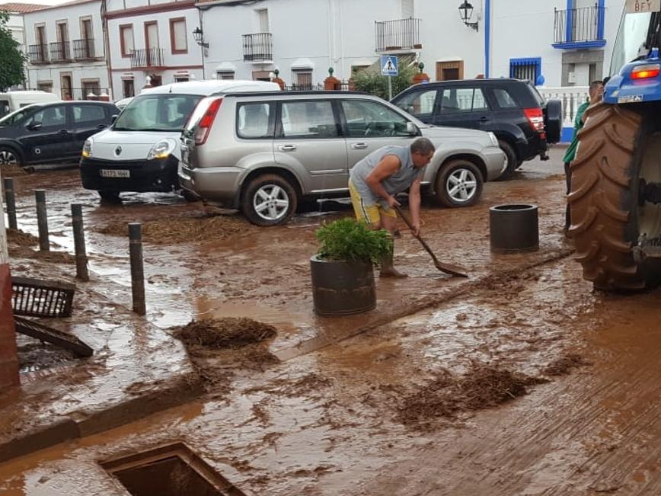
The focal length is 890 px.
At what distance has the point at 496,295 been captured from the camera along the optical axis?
23.2 ft

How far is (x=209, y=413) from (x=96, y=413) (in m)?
0.57

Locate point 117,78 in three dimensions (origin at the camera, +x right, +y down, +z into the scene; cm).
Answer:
(-1004, -806, 4369)

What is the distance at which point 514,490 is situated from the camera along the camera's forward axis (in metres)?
3.64

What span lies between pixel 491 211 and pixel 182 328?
3846 mm

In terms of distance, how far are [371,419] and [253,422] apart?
611mm

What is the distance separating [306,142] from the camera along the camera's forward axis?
10.9m

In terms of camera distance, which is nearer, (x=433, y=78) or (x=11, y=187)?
(x=11, y=187)

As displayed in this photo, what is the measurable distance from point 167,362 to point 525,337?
7.56 feet

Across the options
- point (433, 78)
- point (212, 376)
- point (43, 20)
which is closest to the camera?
point (212, 376)

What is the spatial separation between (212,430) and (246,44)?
32964 mm

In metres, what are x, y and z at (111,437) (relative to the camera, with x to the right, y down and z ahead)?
(-1.09, 0.95, 4.57)

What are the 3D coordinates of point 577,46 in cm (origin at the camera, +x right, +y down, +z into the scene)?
(715, -585, 2538)

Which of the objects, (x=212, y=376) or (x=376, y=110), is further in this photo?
(x=376, y=110)

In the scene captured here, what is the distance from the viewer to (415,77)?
26.4 m

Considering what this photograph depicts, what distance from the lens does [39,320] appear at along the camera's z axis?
247 inches

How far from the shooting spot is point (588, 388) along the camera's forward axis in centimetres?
476

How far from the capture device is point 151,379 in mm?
5046

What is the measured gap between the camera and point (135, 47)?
4236cm

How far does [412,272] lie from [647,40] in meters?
2.84

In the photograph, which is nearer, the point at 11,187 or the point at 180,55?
the point at 11,187

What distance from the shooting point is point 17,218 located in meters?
12.4

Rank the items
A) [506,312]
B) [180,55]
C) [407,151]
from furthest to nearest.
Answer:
[180,55] > [407,151] > [506,312]
